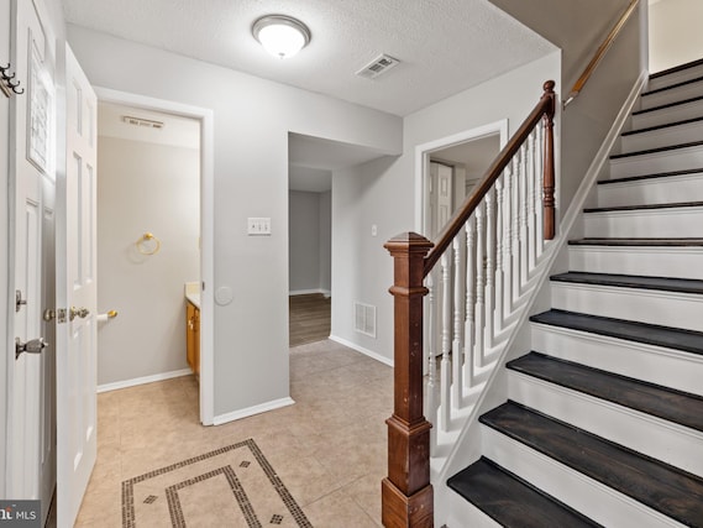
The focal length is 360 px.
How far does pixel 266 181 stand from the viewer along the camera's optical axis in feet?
8.40

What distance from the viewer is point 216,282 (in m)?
2.38

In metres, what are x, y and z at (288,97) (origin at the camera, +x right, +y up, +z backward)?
(-0.47, 1.24, -2.65)

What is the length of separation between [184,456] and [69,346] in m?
0.97

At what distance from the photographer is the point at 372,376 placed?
3.25 m

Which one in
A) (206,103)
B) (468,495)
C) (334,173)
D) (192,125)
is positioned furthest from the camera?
(334,173)

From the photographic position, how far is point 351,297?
4.13 metres

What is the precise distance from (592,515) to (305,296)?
6874mm

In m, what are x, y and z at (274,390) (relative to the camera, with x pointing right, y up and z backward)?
(-0.57, -0.93, -2.63)

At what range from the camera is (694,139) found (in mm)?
2311

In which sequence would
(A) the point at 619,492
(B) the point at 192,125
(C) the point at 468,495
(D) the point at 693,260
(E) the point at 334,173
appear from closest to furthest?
1. (A) the point at 619,492
2. (C) the point at 468,495
3. (D) the point at 693,260
4. (B) the point at 192,125
5. (E) the point at 334,173

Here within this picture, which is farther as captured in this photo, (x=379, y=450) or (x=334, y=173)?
(x=334, y=173)

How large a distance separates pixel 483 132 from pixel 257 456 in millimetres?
2657

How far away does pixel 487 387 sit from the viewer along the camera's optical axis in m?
1.62

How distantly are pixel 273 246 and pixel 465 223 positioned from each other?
1.49 m

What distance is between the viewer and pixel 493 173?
66.6 inches

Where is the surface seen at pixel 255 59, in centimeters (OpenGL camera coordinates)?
(-62, 131, -229)

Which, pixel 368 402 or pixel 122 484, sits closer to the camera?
pixel 122 484

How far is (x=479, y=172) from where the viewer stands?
471 centimetres

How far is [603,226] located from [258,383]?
8.21 feet

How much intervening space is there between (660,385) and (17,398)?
2.32 metres

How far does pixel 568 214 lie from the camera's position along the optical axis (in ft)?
7.32

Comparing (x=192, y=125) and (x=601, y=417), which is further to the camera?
(x=192, y=125)
